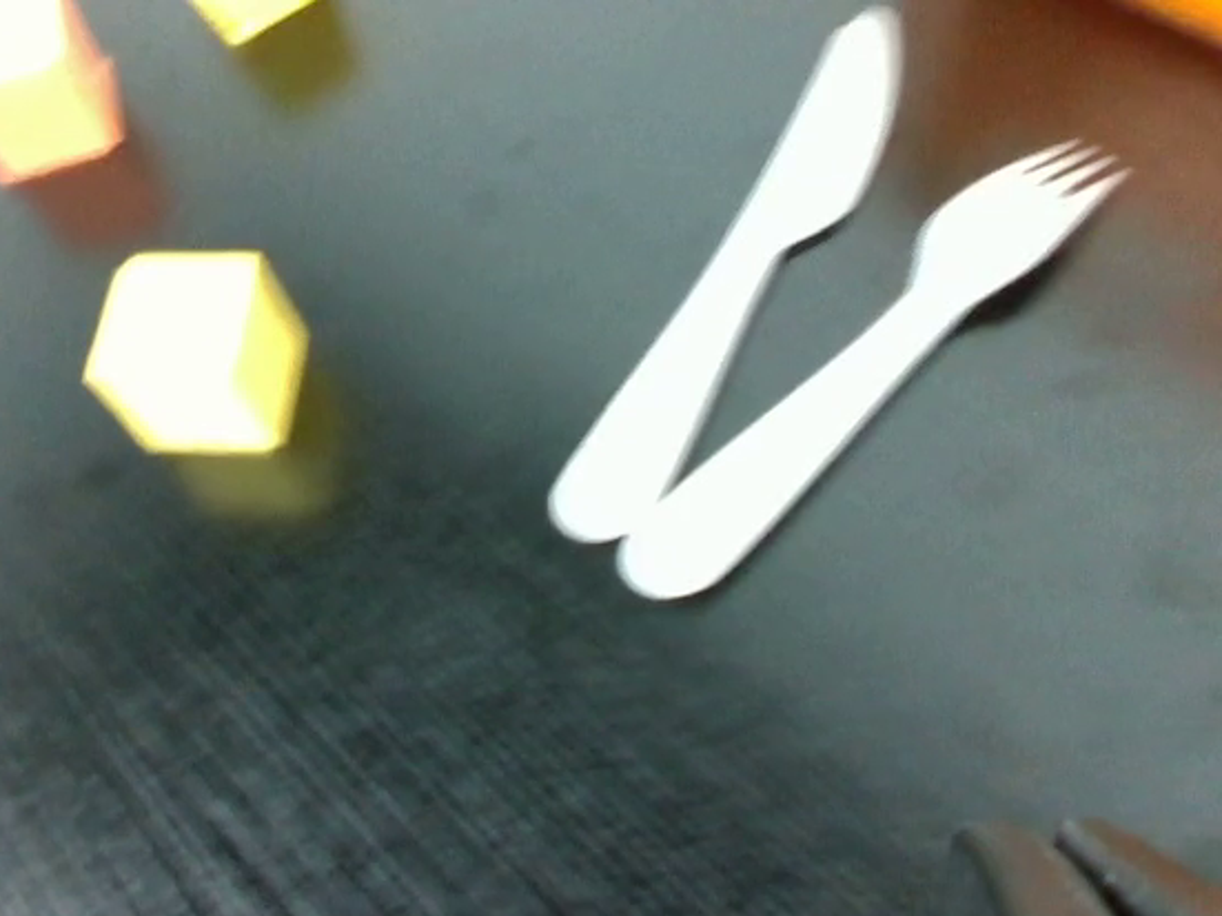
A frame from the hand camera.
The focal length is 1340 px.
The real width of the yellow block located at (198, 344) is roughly 55 mm.
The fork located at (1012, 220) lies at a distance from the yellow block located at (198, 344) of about 200 mm.
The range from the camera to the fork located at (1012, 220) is 332 mm.
